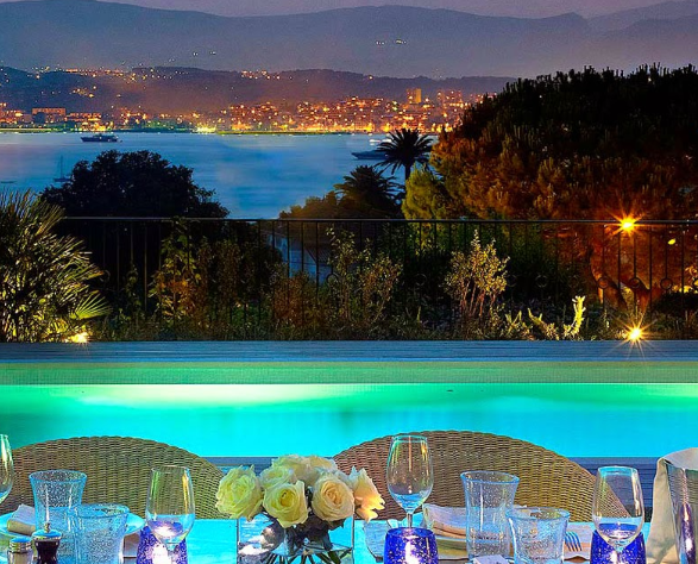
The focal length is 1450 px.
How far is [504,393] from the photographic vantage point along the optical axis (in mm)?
7751

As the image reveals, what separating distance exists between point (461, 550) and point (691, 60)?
20.8m

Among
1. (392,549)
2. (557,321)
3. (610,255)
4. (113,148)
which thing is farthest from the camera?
(113,148)

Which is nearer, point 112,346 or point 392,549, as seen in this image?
point 392,549

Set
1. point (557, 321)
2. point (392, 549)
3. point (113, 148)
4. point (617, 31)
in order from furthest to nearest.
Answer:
1. point (113, 148)
2. point (617, 31)
3. point (557, 321)
4. point (392, 549)

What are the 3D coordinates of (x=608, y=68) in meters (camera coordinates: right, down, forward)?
(3.40, -2.81, 19.17)

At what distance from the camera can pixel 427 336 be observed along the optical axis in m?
9.01

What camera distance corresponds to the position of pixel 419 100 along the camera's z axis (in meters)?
26.1

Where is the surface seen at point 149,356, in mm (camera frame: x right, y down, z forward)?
(-1069, 398, 7727)

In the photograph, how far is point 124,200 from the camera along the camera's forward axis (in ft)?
78.7

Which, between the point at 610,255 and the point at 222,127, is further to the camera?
the point at 222,127

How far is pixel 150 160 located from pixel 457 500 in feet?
75.5

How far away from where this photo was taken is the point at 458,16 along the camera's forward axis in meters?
24.8

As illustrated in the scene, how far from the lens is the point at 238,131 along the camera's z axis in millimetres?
24237

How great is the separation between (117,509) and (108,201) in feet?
72.5

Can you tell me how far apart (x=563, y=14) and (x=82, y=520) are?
73.4 ft

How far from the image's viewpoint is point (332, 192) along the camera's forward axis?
93.3 ft

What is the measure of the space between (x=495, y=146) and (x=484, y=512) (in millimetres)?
15009

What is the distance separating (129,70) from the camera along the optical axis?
27663 mm

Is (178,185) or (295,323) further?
(178,185)

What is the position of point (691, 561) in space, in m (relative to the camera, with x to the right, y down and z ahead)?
(0.58, 0.47, 2.50)

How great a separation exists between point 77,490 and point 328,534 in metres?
0.43

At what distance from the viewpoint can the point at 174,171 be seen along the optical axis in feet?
83.4
